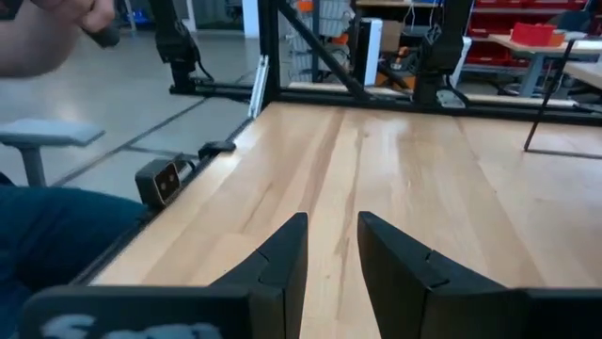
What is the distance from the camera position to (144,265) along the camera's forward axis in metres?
0.301

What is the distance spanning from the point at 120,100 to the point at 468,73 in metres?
3.901

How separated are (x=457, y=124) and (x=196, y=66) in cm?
68.7

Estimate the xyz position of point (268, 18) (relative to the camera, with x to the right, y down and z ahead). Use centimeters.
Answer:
(-7.1, -32.3, 64.3)

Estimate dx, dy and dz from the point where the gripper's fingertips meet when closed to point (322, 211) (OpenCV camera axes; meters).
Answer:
(0.014, 0.030, 0.267)

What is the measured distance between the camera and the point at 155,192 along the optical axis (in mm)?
361

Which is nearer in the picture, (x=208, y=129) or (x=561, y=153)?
(x=561, y=153)

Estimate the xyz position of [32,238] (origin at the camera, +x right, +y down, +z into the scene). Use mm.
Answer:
(-423, 105, 476)

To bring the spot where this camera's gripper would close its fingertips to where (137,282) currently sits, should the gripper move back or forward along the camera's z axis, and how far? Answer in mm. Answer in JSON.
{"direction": "forward", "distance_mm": 174}

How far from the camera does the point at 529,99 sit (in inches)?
28.74

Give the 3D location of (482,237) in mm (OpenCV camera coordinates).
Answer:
(199, 73, 336)

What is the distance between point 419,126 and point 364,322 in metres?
0.457

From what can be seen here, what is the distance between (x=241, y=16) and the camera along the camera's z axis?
5.131 metres

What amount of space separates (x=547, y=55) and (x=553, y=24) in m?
1.076

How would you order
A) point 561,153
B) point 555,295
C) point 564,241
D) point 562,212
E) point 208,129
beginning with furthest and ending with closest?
point 208,129, point 561,153, point 562,212, point 564,241, point 555,295

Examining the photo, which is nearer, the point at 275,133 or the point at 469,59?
the point at 275,133

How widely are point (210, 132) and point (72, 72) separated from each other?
308.4cm

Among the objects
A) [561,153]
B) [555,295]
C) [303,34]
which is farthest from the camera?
[303,34]

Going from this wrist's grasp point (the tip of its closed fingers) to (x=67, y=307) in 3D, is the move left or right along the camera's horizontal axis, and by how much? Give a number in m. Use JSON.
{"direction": "left", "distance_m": 0.038}

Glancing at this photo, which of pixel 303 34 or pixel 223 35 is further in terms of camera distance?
pixel 223 35

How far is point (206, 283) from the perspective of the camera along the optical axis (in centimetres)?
28.2

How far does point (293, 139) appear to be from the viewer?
55.7cm

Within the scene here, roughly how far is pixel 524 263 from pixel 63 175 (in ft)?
7.969

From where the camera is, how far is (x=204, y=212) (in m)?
0.373

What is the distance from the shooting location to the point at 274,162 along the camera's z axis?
48.3cm

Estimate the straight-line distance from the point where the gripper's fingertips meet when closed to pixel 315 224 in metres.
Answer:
0.249

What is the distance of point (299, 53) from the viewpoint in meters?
2.644
